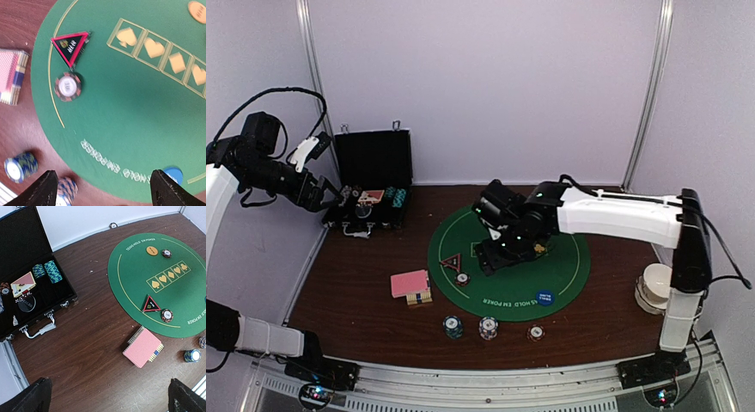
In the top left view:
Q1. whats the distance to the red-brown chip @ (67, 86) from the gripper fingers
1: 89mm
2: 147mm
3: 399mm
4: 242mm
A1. 2

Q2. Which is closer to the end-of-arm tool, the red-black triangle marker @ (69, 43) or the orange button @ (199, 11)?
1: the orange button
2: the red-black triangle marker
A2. 2

